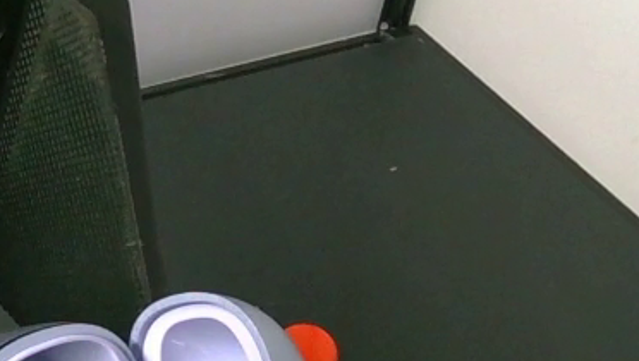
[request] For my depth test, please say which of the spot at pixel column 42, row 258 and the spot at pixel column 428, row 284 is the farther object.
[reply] The spot at pixel column 428, row 284 is the farther one.
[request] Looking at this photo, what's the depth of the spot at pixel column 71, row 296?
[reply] Around 139 mm.
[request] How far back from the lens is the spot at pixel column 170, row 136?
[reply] That's 727 mm.
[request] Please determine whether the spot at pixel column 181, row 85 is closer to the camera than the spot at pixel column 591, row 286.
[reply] Nope.
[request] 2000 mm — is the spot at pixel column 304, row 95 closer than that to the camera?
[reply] Yep.
